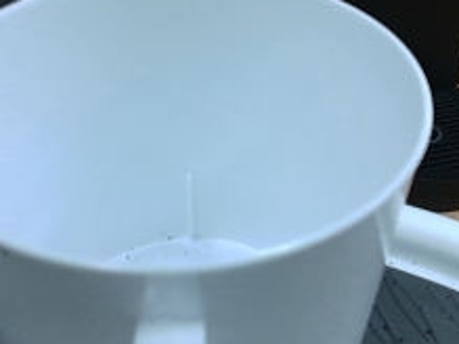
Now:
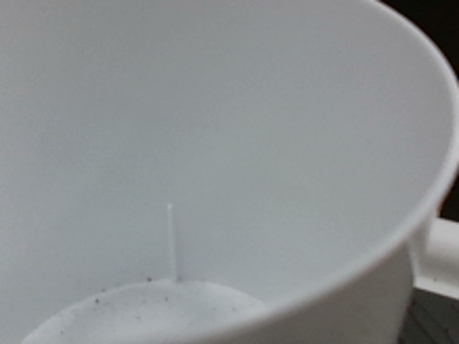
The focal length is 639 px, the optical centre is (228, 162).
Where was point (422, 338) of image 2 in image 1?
[398, 313]
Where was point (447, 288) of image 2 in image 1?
[424, 271]
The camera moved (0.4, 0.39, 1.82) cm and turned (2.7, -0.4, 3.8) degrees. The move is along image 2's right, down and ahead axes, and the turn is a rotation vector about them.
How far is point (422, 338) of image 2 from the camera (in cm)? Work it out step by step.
Same point in image 1: (398, 313)
Lens distortion: small
With the camera's turn undone = (398, 313) rotated by (-2.7, 0.4, -3.8) degrees = (416, 333)
Disparity in x = 416 − 422 = -6 px, too small to triangulate
Depth by eye ≈ 14.2 cm
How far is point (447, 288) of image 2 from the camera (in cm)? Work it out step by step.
Same point in image 1: (424, 271)
Lens distortion: small
With the camera's turn undone = (424, 271) rotated by (-2.7, 0.4, -3.8) degrees = (439, 289)
Disparity in x = 439 − 447 = -8 px, too small to triangulate
Depth by eye ≈ 15.1 cm
